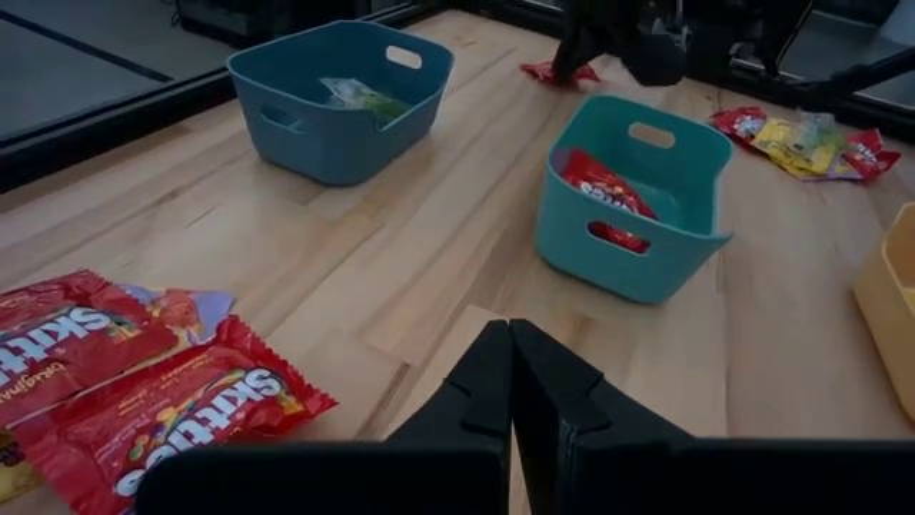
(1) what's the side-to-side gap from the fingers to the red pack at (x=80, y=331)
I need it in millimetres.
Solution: Left: 156 millimetres
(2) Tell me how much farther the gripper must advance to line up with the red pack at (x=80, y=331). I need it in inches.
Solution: 2.3 inches
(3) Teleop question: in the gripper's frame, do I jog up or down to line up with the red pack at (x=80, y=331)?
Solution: Down
